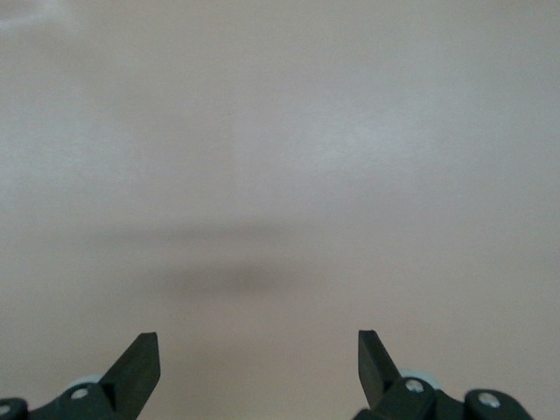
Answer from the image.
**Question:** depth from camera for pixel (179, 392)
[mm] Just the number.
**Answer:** 645

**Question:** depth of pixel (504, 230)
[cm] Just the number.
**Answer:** 57.9

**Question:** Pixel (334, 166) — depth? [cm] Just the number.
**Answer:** 58.5

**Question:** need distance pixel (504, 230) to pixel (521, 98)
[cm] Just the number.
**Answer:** 22.1

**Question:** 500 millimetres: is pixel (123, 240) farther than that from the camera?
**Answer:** Yes.

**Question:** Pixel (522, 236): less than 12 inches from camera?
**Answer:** No.

